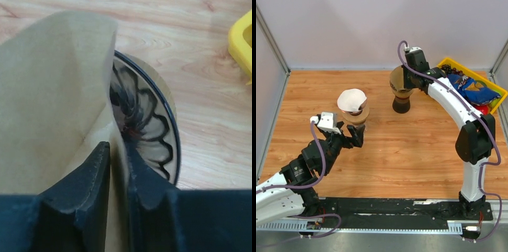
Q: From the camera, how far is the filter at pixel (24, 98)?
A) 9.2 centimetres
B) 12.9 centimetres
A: B
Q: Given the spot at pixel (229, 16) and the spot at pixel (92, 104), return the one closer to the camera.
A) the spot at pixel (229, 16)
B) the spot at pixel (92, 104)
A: B
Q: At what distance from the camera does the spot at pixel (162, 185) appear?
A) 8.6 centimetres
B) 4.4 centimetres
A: A
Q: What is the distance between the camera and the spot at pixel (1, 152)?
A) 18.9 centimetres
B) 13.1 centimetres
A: B
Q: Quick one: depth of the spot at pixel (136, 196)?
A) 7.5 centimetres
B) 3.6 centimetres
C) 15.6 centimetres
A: A
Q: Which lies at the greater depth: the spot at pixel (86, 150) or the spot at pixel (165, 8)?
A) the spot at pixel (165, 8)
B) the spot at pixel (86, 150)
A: A
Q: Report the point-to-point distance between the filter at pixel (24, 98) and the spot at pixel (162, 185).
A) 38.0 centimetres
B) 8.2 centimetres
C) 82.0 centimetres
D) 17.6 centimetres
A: B
